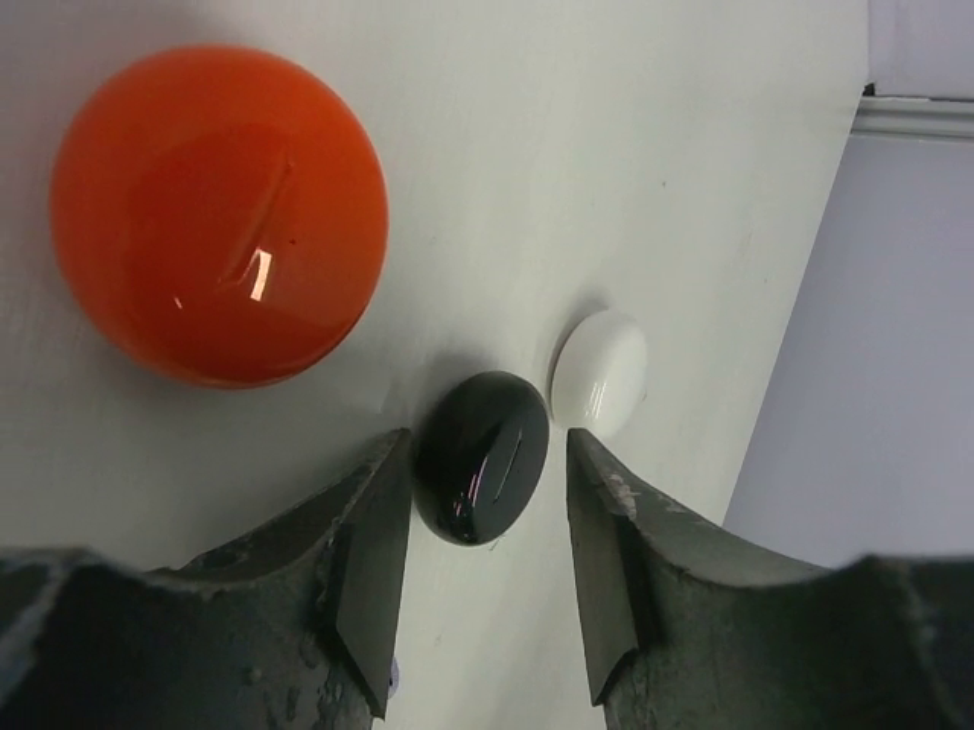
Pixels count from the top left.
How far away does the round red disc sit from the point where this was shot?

0.075m

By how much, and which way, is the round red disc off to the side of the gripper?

left 0.033m

